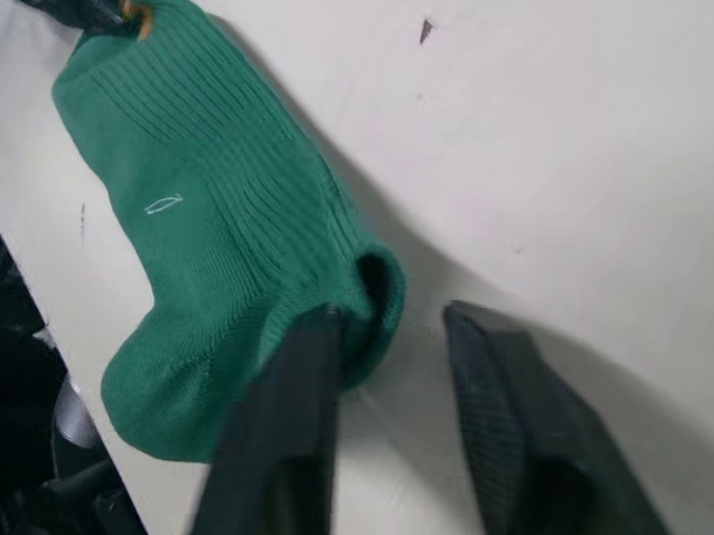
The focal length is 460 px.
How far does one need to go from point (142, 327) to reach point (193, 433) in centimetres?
3.8

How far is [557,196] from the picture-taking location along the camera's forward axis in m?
0.094

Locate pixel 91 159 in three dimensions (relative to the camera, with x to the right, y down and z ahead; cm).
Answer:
(-10.1, -4.1, 17.2)

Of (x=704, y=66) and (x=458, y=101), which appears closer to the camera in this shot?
(x=704, y=66)

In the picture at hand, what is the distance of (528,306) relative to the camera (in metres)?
0.092

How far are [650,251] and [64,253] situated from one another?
20.4 cm

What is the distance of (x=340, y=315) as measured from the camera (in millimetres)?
91

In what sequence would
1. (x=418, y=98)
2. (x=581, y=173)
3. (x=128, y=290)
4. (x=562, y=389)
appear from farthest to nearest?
(x=128, y=290) → (x=418, y=98) → (x=581, y=173) → (x=562, y=389)

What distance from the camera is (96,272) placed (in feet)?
0.579

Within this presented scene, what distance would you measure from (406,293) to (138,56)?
134mm

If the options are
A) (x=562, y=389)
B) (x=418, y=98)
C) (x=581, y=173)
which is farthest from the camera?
(x=418, y=98)

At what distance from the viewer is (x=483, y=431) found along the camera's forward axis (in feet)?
0.250

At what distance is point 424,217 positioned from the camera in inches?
4.22

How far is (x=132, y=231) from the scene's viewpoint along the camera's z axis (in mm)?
152

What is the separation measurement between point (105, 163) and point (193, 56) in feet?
0.172

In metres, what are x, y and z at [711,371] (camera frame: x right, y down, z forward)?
(0.060, 0.018, 0.077)

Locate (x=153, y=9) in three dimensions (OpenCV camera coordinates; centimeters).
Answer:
(-7.6, -9.6, 16.9)

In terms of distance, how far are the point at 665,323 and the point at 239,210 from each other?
103 mm

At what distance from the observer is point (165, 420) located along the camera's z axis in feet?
0.369

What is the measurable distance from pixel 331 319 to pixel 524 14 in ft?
0.270

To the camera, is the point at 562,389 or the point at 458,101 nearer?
the point at 562,389

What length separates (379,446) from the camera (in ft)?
0.330
